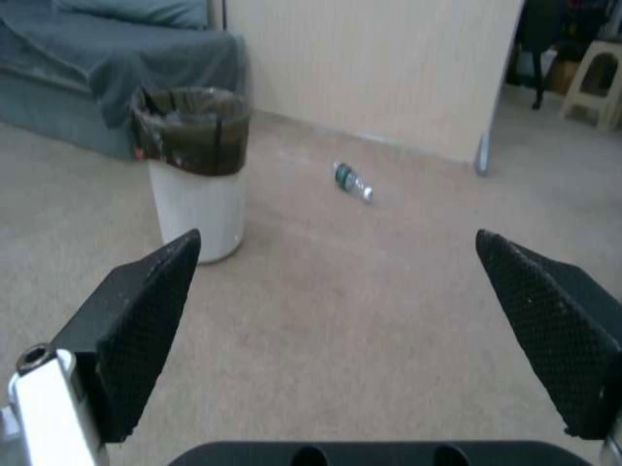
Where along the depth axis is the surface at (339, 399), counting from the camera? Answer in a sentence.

From the viewpoint of this photo, the surface at (339, 399) is 47.2 centimeters away.

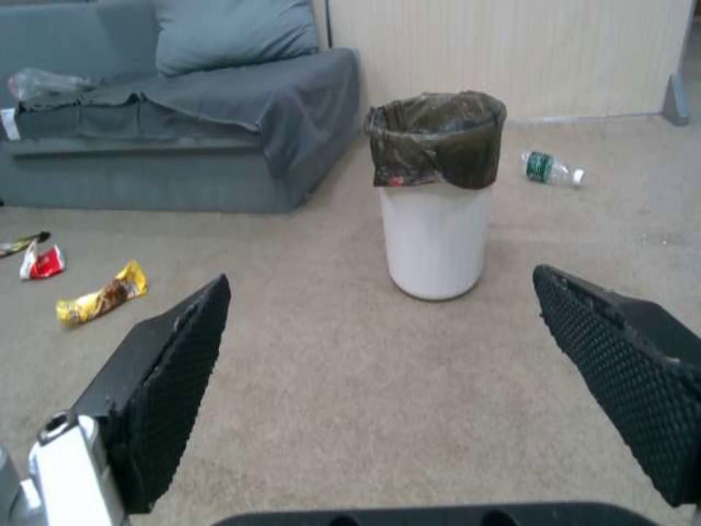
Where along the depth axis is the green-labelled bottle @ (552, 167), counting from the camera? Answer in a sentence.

From the viewpoint of this photo, the green-labelled bottle @ (552, 167) is 101.7 centimeters away.

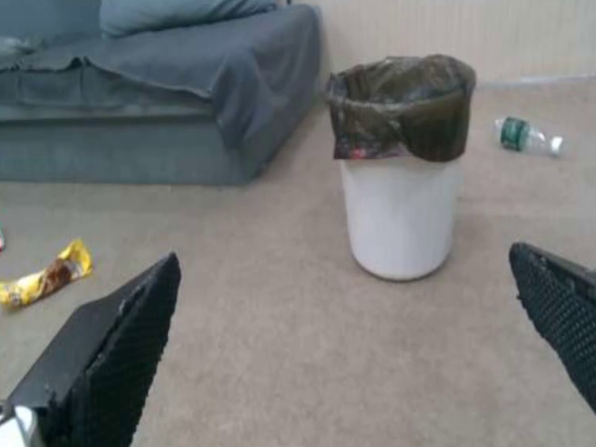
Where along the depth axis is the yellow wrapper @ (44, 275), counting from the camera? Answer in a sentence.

From the viewpoint of this photo, the yellow wrapper @ (44, 275) is 83.0 centimeters away.

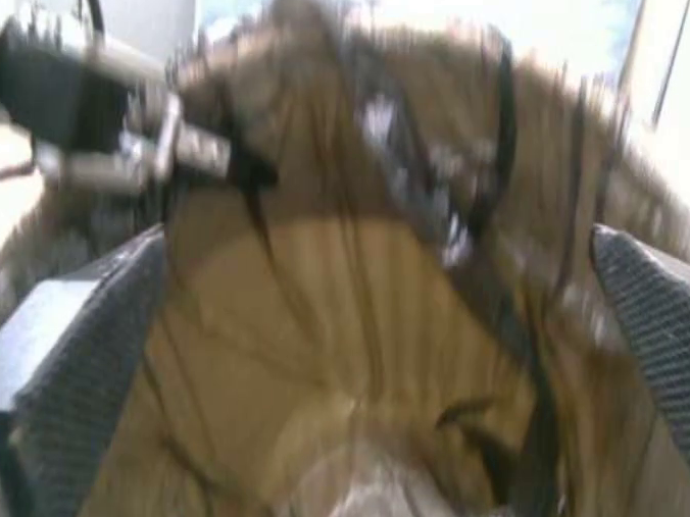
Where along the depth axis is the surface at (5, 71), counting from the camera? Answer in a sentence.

From the viewpoint of this photo, the surface at (5, 71) is 16.8 centimeters away.

